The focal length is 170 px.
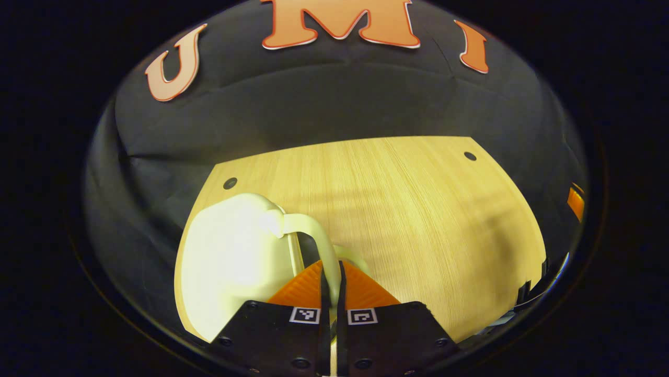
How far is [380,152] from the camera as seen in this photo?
52.7 centimetres

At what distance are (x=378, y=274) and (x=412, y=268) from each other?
0.240 feet

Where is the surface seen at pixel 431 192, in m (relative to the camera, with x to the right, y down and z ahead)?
(0.267, 0.002, 0.399)

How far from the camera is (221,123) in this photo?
407mm

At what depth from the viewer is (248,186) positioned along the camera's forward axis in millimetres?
499

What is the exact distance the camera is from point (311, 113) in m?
0.44

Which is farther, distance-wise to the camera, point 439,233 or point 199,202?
point 199,202

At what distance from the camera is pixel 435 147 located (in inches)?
20.36

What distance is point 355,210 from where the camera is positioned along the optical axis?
39.9cm

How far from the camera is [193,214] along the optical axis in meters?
0.42

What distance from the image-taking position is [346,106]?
43.1cm

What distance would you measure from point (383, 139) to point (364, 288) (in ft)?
1.92

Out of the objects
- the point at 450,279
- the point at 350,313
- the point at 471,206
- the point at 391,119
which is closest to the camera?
the point at 350,313

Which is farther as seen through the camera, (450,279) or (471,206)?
(471,206)

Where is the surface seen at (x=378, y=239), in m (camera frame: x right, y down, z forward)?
(0.097, 0.117, 0.342)

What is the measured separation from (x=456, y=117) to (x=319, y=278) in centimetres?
72.5

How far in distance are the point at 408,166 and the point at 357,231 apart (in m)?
0.28

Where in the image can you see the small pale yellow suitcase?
[235,256]
